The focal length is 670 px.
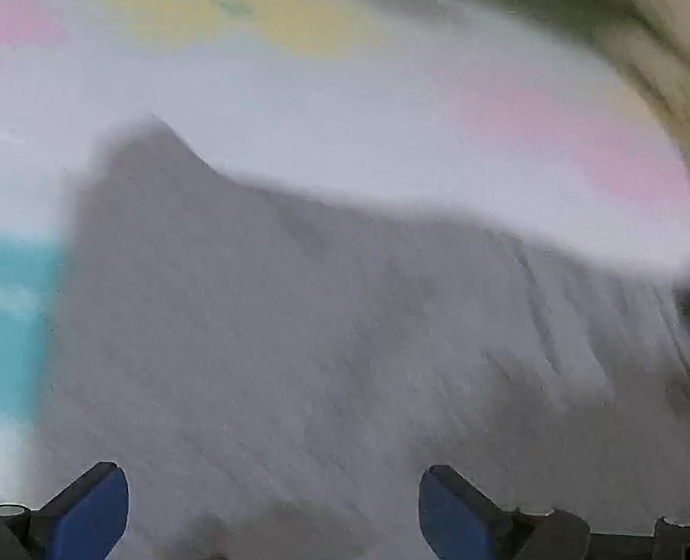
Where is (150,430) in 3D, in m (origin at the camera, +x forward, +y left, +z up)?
(0.262, 0.080, -0.062)

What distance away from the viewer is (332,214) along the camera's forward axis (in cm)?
41.3

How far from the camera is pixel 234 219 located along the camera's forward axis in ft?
1.242

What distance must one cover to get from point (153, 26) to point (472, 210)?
36.2 centimetres

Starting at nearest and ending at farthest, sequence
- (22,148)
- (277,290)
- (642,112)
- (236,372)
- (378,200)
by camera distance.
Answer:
1. (236,372)
2. (277,290)
3. (22,148)
4. (378,200)
5. (642,112)

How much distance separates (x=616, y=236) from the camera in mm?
539

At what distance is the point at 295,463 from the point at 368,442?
0.121ft

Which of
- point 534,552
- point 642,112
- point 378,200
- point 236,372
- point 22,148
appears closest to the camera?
point 534,552

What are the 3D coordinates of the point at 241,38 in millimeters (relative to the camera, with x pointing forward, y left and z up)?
(630, 100, 243)

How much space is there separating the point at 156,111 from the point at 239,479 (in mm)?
324

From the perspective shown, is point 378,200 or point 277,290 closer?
point 277,290

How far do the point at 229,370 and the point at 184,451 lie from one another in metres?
0.049

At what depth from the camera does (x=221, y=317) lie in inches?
12.56

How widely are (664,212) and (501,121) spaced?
0.624 ft

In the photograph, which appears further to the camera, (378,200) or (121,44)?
(121,44)

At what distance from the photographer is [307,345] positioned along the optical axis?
0.323 meters

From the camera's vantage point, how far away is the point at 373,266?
1.254 feet

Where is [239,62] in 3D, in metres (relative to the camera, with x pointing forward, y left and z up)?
(0.587, 0.094, 0.202)

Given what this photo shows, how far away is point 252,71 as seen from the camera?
0.578 m

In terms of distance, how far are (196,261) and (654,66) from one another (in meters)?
0.837

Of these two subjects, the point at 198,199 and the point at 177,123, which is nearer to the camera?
the point at 198,199

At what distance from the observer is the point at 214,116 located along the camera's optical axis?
0.498m

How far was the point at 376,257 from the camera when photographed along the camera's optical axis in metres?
0.390
